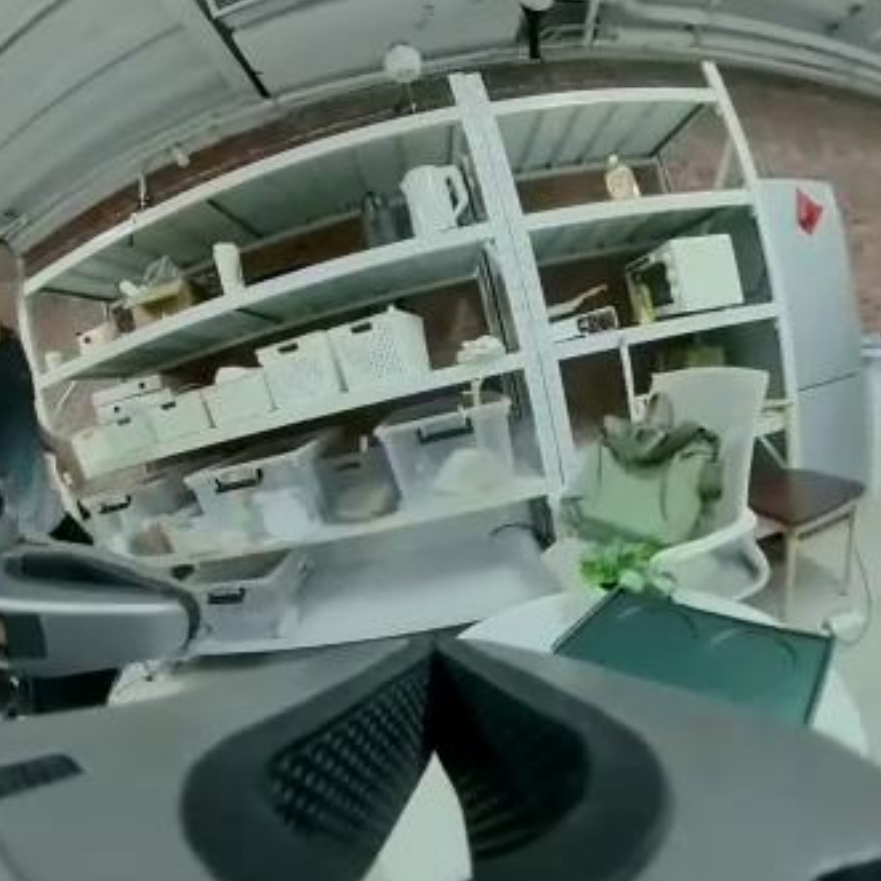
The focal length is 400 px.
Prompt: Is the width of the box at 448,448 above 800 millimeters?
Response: No

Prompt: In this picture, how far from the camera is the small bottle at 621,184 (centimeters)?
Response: 119.4

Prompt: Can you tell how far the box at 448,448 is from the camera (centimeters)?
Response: 123.8

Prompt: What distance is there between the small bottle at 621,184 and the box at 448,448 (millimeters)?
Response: 1111

